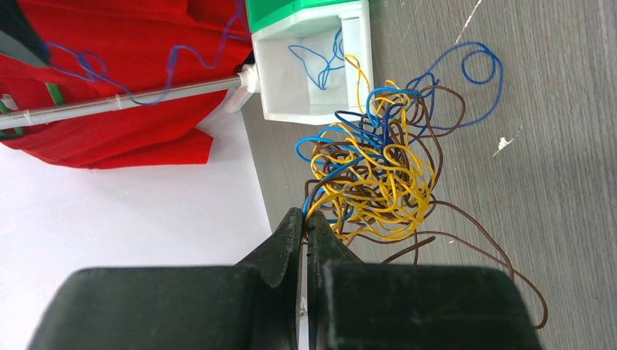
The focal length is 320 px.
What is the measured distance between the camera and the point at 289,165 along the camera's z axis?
0.621m

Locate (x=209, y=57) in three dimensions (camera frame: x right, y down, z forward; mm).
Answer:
(-163, -197, 520)

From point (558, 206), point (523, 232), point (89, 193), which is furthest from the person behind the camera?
point (89, 193)

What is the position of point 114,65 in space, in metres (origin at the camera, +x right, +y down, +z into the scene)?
(-0.278, -0.159, 0.446)

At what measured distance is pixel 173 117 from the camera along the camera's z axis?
637mm

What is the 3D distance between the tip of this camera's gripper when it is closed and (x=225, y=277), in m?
0.116

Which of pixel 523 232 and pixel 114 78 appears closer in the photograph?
pixel 523 232

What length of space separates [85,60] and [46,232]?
38.8 cm

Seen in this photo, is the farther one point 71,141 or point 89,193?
point 89,193

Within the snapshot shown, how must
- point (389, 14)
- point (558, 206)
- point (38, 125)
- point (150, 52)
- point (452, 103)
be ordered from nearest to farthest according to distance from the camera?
point (558, 206)
point (452, 103)
point (389, 14)
point (150, 52)
point (38, 125)

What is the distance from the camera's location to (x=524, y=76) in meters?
0.238

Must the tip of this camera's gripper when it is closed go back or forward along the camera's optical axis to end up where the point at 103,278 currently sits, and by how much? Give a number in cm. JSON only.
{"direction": "back", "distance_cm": 11.5}

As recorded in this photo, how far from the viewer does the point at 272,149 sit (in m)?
0.669

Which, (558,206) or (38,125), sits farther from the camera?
(38,125)

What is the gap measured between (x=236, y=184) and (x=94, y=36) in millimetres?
444

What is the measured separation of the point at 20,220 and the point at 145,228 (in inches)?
8.41

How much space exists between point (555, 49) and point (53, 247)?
2.663ft

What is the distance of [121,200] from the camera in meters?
0.666

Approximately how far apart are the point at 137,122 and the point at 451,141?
21.59 inches

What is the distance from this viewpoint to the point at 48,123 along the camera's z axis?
0.487 m

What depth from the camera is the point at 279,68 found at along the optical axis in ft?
1.501

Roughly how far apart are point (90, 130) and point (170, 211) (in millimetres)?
241

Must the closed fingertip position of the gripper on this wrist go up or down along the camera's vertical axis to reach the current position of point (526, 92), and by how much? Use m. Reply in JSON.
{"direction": "up", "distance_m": 0.083}

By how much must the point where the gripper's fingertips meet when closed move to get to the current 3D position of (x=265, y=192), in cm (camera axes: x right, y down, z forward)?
(-10.1, 1.9, 61.6)

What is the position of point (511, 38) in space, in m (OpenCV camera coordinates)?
(0.156, -0.106, 0.238)

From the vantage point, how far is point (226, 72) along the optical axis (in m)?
0.583

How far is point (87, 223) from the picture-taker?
0.637 metres
